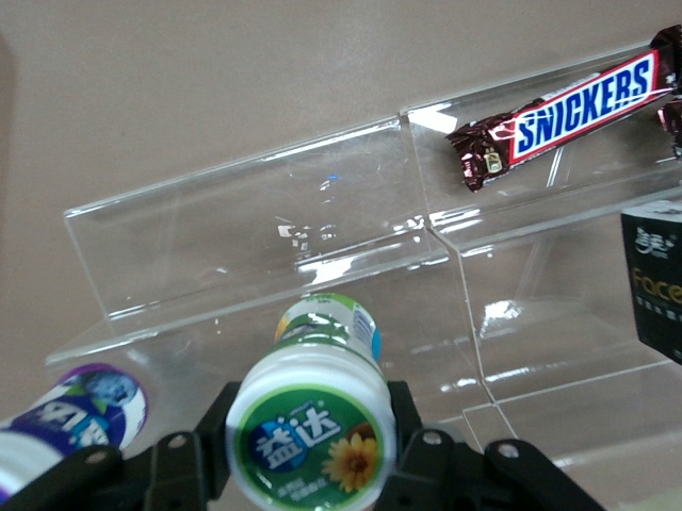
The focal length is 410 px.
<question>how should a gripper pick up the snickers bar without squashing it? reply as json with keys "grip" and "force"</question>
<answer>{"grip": "across the middle of the bar, on its long sides", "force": "gentle"}</answer>
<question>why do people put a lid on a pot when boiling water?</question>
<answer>the lid traps heat so the water boils faster.</answer>
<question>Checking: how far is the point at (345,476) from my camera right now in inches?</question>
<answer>I'd say 4.9 in.</answer>
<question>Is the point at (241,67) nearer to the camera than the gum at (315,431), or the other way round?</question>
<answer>Going with the gum at (315,431).</answer>
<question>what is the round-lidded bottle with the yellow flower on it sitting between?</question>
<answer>it's between the two jaws of the gripper.</answer>
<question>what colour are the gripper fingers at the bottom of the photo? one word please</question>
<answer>black</answer>
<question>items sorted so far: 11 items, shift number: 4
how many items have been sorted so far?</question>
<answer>11 items</answer>
